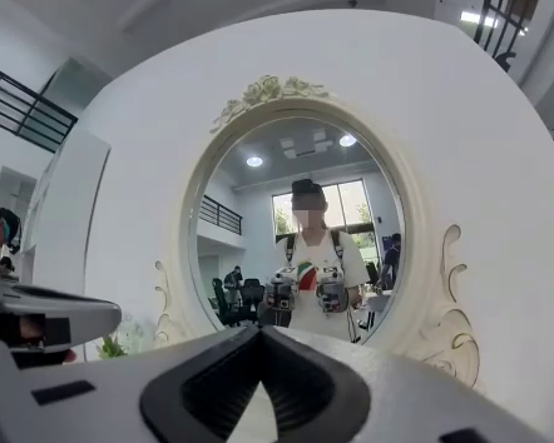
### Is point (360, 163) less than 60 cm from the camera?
yep

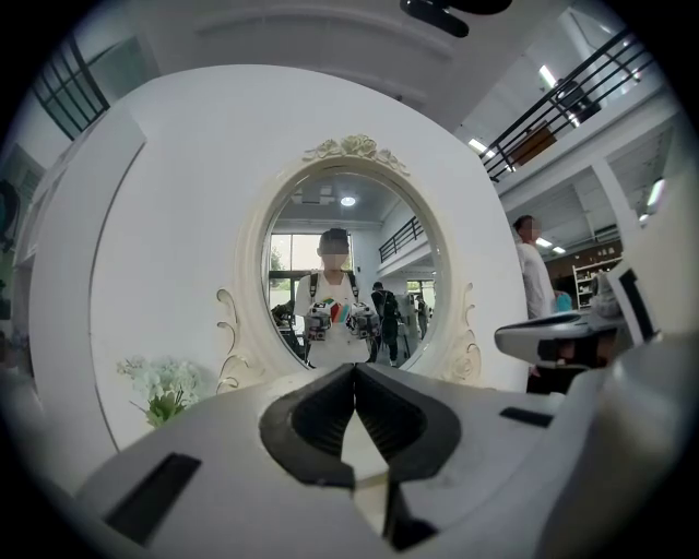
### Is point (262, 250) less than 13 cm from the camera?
nope

